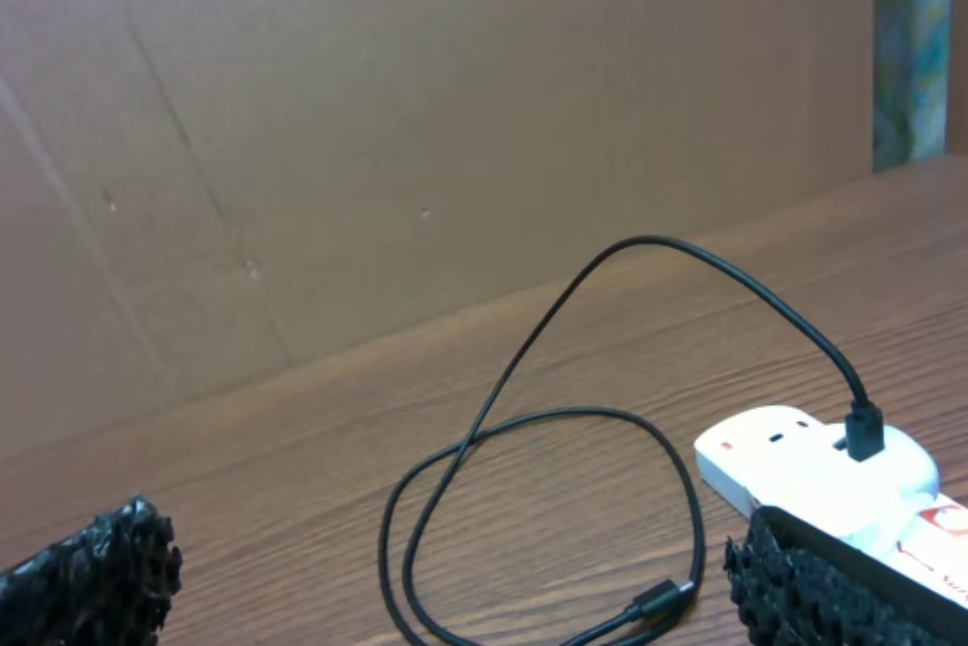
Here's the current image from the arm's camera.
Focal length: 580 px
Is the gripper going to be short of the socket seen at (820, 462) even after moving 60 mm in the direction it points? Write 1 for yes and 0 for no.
1
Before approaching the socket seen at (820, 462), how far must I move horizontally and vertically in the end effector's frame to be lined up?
right: 151 mm and down: 86 mm
